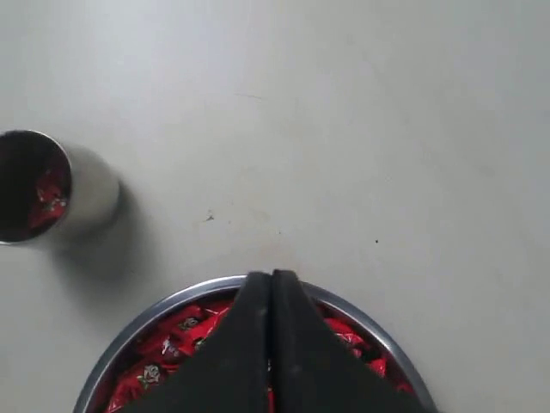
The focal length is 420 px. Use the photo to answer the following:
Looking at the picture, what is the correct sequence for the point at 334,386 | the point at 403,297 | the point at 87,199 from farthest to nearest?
the point at 403,297
the point at 87,199
the point at 334,386

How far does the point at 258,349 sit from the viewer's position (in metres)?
0.078

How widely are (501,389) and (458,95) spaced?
211 millimetres

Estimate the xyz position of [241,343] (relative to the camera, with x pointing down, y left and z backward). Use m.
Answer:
(0.029, 0.006, -0.079)

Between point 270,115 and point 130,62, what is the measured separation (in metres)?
0.118

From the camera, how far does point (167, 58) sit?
334 millimetres

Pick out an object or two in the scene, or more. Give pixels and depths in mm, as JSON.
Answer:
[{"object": "cup", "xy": [87, 194], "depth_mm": 254}]

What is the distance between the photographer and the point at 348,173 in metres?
0.318

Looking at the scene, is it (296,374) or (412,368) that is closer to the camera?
(296,374)

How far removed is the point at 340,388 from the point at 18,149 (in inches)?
10.58

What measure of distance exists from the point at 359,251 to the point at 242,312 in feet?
0.755

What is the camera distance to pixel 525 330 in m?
0.298

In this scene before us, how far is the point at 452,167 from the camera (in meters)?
0.316

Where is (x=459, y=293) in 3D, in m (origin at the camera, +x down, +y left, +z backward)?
(0.075, -0.132, -0.303)

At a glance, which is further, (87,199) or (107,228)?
(107,228)

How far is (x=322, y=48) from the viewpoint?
1.088 feet

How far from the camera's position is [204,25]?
1.105 ft

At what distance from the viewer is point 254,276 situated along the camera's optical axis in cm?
11.1
